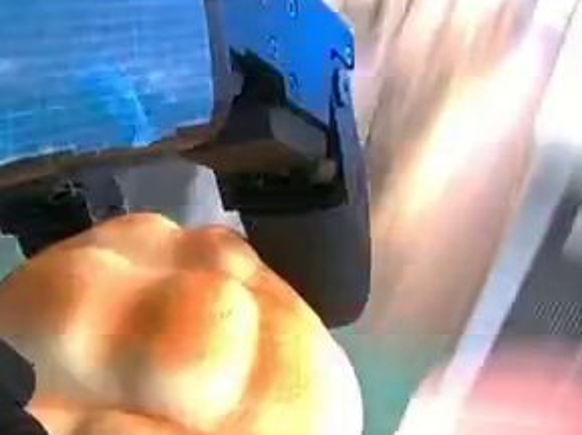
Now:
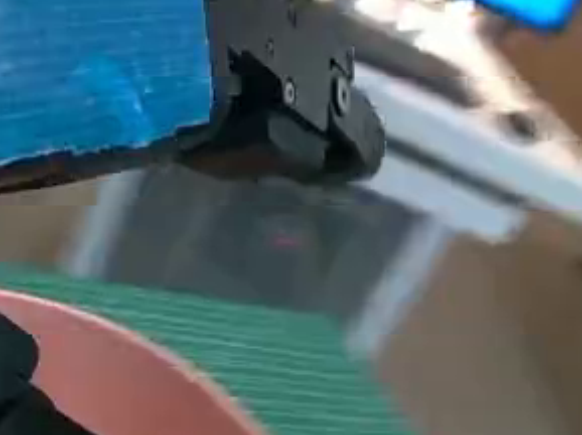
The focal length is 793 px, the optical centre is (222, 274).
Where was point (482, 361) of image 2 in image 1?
out of view
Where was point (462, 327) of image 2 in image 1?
out of view
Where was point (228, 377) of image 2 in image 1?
out of view
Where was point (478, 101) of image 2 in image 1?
out of view
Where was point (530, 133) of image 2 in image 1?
out of view
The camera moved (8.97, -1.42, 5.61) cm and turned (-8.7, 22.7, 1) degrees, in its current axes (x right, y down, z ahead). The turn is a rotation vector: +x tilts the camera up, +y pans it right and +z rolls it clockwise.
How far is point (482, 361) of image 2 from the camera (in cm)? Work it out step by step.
In image 1: out of view, so can't triangulate
Depth by eye ≈ 229.7 cm
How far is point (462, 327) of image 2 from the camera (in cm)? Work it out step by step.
In image 1: out of view, so can't triangulate
Depth by eye ≈ 242.2 cm
